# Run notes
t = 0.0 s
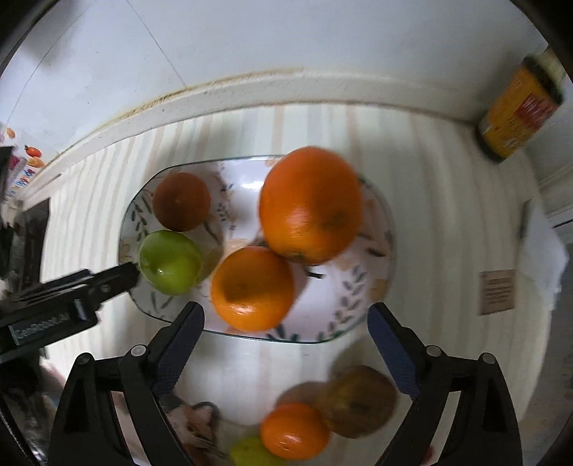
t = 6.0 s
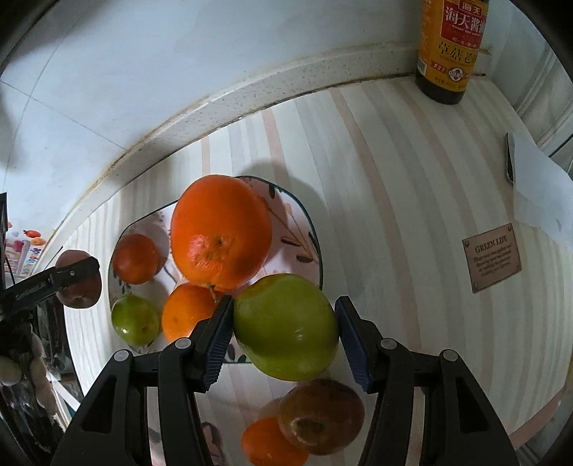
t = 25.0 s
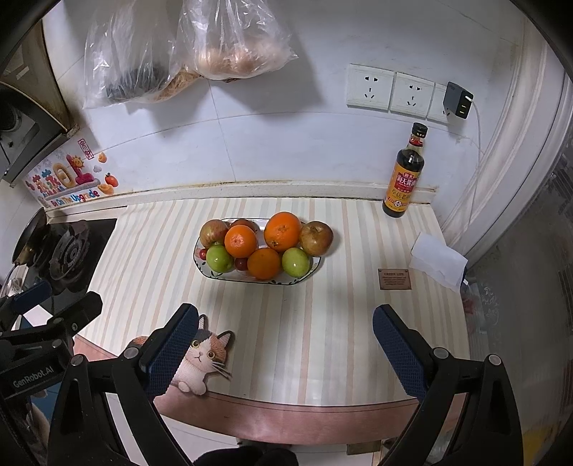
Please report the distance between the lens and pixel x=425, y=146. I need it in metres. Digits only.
0.399
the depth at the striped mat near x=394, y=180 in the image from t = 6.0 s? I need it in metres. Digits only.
0.173
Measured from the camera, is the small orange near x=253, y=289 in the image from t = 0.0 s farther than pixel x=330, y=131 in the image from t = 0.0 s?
Nope.
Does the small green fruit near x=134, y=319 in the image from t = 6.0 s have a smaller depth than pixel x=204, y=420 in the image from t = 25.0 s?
Yep.
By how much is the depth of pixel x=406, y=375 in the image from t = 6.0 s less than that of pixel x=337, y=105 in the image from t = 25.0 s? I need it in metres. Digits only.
0.307
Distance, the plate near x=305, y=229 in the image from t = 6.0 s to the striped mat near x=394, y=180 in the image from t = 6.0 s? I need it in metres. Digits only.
0.095
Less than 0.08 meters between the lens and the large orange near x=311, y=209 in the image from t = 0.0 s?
Nope.
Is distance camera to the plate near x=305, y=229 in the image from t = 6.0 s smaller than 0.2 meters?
Yep.
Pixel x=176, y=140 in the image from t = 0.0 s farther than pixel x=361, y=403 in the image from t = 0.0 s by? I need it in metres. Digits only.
0.126
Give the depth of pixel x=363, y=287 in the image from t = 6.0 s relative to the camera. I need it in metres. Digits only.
0.168
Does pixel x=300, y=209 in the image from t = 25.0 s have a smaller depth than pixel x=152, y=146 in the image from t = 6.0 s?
Nope.
